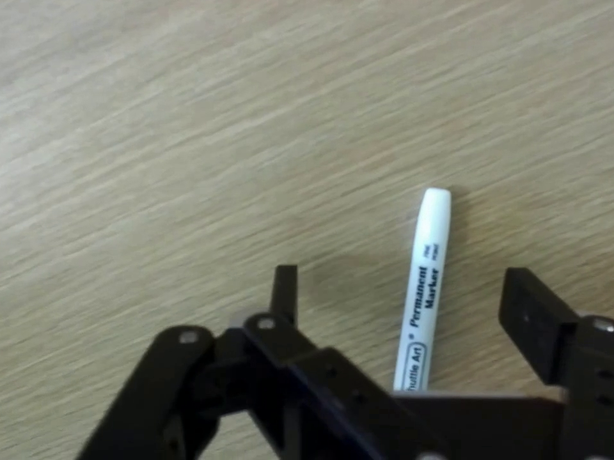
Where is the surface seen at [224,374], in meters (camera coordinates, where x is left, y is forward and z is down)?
(0.020, 0.112, 0.034)

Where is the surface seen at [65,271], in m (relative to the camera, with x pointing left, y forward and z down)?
(0.090, 0.178, 0.015)

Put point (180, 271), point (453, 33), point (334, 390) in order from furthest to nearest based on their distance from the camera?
point (180, 271) > point (453, 33) > point (334, 390)

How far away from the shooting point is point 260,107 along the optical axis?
0.533 feet

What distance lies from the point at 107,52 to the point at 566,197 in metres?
0.17

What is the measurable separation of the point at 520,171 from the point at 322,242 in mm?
75

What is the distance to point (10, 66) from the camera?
0.16 metres

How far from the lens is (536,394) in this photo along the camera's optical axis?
185 millimetres

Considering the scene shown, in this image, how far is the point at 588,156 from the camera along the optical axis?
164 mm

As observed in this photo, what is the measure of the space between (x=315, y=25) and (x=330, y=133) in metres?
0.04

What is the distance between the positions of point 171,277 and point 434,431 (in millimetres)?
121

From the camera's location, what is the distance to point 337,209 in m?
0.17

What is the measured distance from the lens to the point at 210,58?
15.9 cm

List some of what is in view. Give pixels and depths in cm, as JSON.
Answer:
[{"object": "pen", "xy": [424, 291], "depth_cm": 16.6}]

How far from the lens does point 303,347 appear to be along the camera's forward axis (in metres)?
0.11

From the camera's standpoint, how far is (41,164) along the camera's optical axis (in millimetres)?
169

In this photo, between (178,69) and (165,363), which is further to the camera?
(178,69)

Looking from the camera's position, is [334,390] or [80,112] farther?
[80,112]
